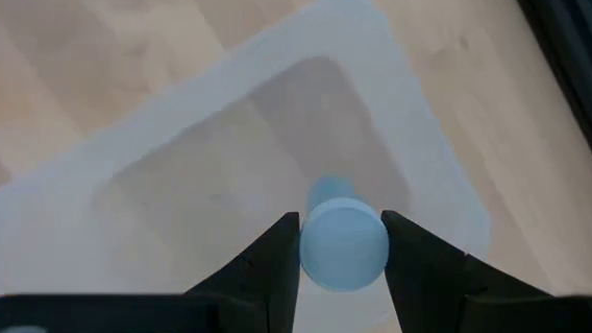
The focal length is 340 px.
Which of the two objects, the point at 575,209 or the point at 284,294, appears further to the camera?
the point at 575,209

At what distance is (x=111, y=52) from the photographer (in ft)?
0.619

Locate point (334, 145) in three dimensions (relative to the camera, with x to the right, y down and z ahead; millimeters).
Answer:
(22, -12, 197)

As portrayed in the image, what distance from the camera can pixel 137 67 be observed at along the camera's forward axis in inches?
7.47

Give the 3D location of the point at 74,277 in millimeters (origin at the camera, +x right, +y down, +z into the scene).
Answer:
(-131, 65, 202)

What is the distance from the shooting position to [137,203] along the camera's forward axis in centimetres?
19.8

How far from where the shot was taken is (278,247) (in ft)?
0.255

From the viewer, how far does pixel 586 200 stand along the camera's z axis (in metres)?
0.204

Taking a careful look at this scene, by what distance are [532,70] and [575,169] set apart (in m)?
0.068

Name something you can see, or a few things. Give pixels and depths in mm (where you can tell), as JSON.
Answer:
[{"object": "clear bin", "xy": [231, 134]}, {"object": "slim pale-blue bottle", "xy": [343, 242], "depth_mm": 94}]

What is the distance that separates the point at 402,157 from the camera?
0.652 feet

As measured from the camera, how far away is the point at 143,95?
0.628 feet

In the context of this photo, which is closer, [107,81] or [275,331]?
[275,331]

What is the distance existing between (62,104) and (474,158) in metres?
0.241

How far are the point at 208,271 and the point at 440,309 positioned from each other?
16.4cm

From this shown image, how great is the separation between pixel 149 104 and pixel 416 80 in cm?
15.3

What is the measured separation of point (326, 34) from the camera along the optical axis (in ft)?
0.624

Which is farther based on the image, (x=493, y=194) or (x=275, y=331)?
(x=493, y=194)
